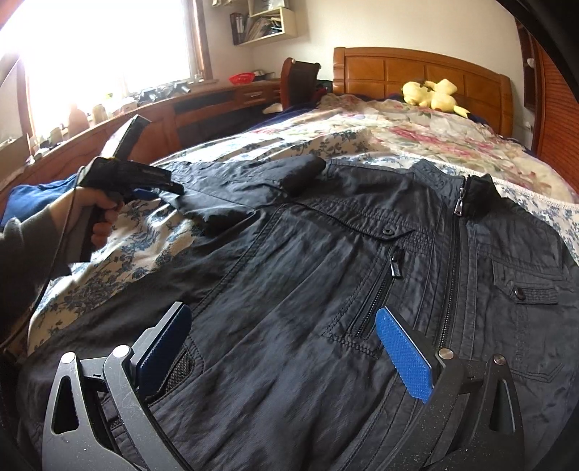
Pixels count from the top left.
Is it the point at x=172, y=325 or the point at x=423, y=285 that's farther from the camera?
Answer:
point at x=423, y=285
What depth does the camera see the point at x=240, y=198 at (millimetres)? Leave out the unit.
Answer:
273
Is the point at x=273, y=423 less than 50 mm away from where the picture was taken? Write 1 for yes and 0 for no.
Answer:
0
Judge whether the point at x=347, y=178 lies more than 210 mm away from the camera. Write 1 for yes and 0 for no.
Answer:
1
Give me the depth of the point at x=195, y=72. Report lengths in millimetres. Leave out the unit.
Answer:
1323
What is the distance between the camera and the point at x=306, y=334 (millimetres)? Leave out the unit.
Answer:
137
